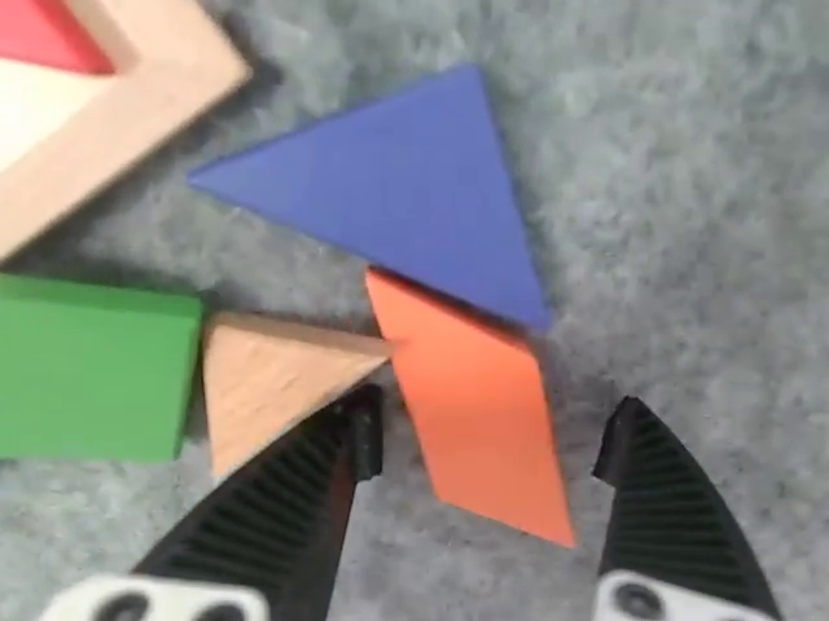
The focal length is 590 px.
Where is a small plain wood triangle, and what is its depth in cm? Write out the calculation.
Location: (266, 375)
Edges: (234, 314), (306, 416)
Size in the image = √((306 − 234)² + (416 − 314)²) = 125 px
Physical size ≈ 2.3 cm
Depth = focal length × physical size / size in the image = 590 × 2.3 / 125 = 10.9 cm
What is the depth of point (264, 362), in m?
0.105
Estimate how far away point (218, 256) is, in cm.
10.5
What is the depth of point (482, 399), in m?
0.112
